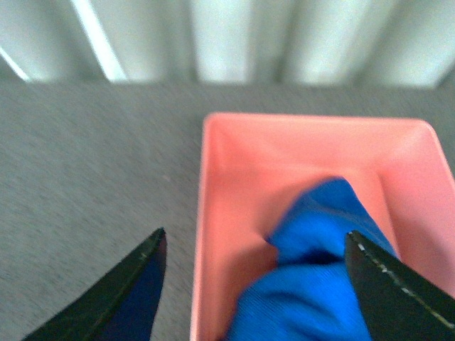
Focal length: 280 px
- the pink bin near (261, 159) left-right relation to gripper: Right.
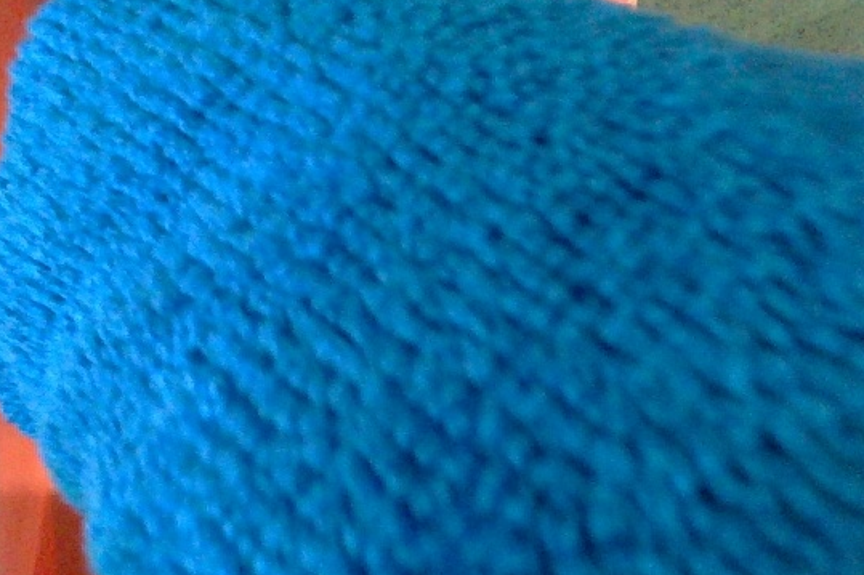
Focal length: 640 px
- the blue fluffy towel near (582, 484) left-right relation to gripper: Right.
